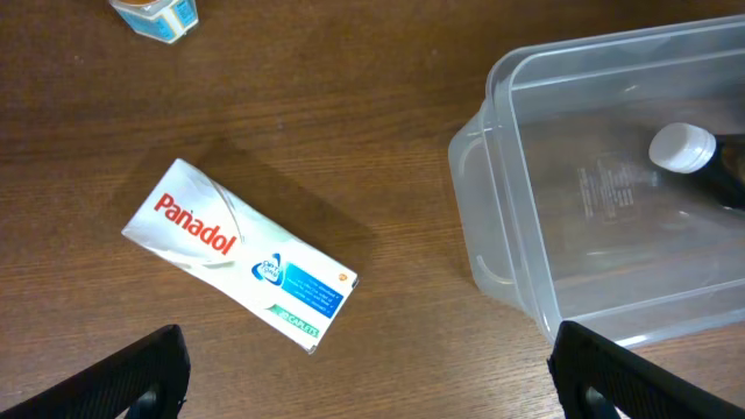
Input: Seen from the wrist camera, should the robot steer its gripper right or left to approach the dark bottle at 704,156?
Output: right
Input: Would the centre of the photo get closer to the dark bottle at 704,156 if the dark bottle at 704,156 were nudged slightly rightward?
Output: no
